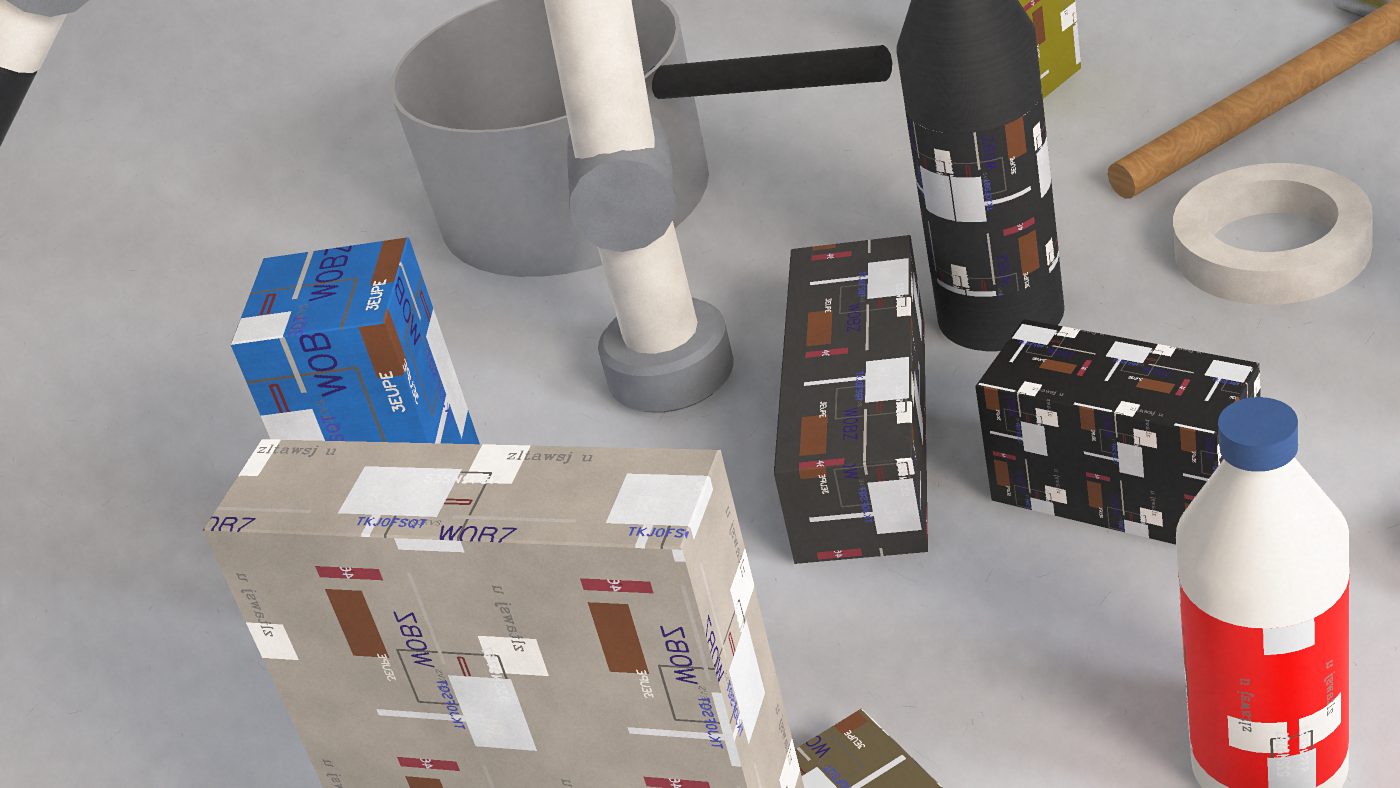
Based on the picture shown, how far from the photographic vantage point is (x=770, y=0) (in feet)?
5.169

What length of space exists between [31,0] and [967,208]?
1.683 ft

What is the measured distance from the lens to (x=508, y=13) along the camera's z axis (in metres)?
1.412

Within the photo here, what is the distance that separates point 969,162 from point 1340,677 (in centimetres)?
37.5

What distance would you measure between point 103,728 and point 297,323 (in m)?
0.270

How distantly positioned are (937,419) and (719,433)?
0.127 m

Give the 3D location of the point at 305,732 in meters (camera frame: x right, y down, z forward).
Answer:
(-0.157, 0.135, 0.787)

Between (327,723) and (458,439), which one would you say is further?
(458,439)

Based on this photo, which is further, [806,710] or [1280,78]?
[1280,78]

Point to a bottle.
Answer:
(1264, 612)

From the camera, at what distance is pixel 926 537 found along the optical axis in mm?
1040

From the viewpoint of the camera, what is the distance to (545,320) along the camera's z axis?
128.2 cm

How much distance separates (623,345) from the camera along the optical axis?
3.877 ft

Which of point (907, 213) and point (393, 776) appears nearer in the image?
point (393, 776)

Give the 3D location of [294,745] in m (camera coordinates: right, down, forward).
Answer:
(-0.209, 0.181, 1.021)

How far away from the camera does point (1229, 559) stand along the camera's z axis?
0.787 metres

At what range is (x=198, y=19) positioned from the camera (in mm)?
1766

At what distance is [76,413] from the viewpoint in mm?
1305
